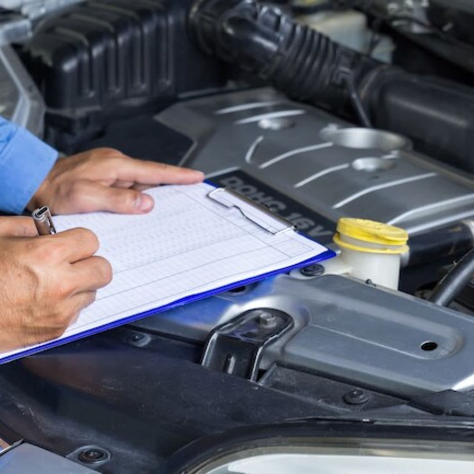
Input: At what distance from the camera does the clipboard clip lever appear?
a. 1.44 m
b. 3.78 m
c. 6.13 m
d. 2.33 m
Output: a
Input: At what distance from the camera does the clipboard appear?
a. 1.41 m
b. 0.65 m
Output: a
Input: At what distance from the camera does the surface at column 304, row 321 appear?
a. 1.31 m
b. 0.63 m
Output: a
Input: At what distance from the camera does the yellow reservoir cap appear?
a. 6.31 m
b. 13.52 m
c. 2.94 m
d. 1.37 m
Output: d
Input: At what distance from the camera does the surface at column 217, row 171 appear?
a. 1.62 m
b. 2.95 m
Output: a
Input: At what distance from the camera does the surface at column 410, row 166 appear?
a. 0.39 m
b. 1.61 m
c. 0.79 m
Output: b
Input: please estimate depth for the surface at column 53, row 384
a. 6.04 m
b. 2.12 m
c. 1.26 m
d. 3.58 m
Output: c
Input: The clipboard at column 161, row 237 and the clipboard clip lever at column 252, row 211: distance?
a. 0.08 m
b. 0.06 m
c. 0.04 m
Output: a
